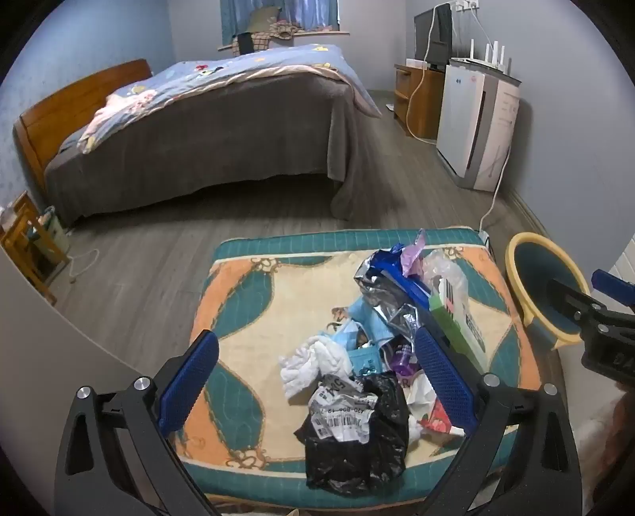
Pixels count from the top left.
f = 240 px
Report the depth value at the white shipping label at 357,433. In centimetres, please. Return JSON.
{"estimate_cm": 19.4}
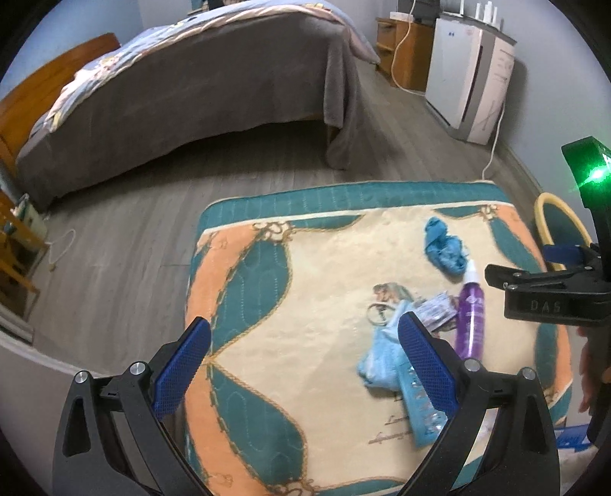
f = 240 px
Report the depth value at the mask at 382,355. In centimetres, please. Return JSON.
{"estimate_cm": 18.1}
